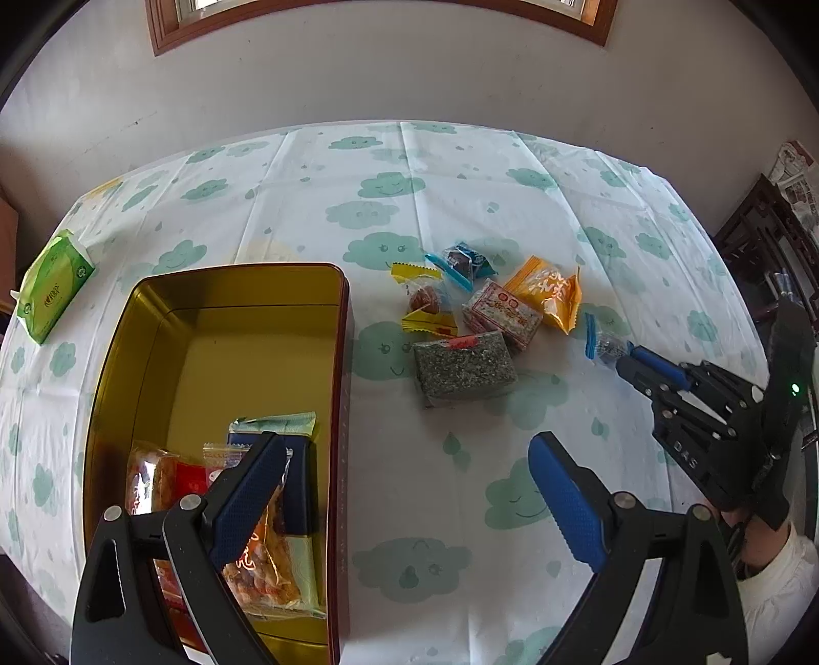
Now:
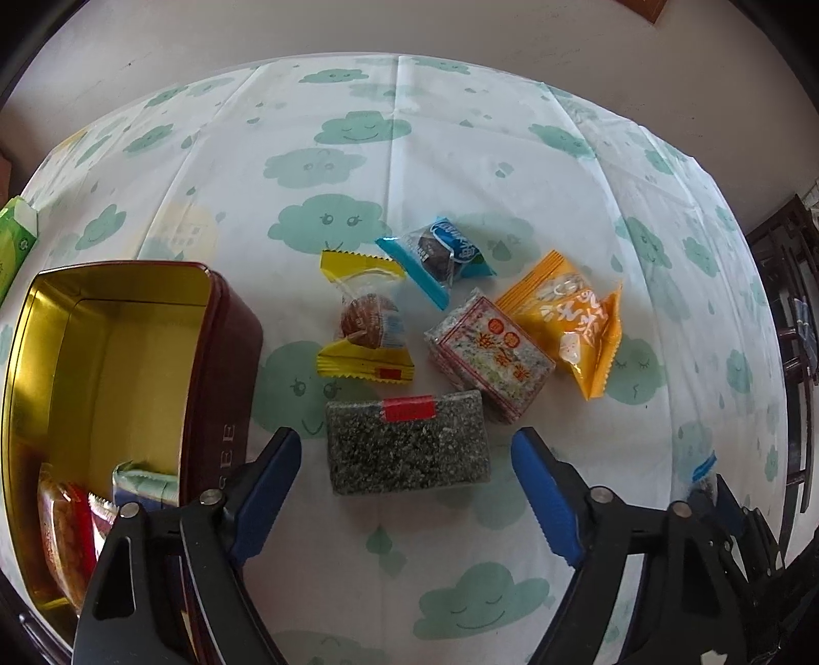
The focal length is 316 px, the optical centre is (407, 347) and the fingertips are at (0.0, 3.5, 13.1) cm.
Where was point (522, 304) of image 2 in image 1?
[517, 288]
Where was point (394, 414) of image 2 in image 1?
[454, 345]
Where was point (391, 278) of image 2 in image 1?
[434, 279]
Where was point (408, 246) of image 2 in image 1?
[443, 258]
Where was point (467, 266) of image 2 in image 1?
[479, 268]
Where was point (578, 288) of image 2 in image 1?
[550, 273]
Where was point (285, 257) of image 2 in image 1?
[359, 272]
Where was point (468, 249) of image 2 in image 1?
[479, 257]
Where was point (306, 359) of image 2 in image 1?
[387, 331]
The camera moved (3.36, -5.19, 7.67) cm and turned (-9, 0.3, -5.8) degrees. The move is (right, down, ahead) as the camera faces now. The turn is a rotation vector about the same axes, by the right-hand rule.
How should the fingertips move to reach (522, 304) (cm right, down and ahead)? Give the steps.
Match in image 1: (517, 288)
Lens distortion: small
Without the rotation = (517, 288) rotated by (9, -0.3, 5.8) degrees = (528, 247)
Disparity in y = 247 - 304 = -57 px
Pixels from centre = 247 - 347 = -100 px
Depth = (focal length × move down - pixels from centre × move ahead) / disparity = (316 × (-5.19) - (-100) × 7.67) / (-57) = (-1640.04 - (-767)) / (-57) = -873.04 / (-57) = 15.3 cm
Right of the camera ≈ 5.9 cm
Down from the camera ≈ -2.2 cm
From the fingertips = (right, down, depth) - fingertips = (5.9, -2.2, 15.3) - (0.0, 3.5, 13.1) = (5.9, -5.7, 2.2) cm
Between the fingers? no
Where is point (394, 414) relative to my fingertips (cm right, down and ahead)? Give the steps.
Match in image 1: (454, 345)
Lens distortion: small
Without the rotation = (454, 345) rotated by (9, -0.3, 5.8) degrees = (455, 300)
Disparity in y = 300 - 414 = -114 px
Pixels from centre = 300 - 347 = -47 px
Depth = (focal length × move down - pixels from centre × move ahead) / disparity = (316 × (-5.19) - (-47) × 7.67) / (-114) = (-1640.04 - (-360.49)) / (-114) = -1279.55 / (-114) = 11.2 cm
Right of the camera = (x - centre x) × depth / focal length = (394 - 407) × 11.2 / 316 = -0.5 cm
Down from the camera = (y - centre y) × depth / focal length = (414 - 347) × 11.2 / 316 = 2.4 cm
From the fingertips = (right, down, depth) - fingertips = (-0.5, 2.4, 11.2) - (0.0, 3.5, 13.1) = (-0.5, -1.1, -1.9) cm
Between the fingers? maybe
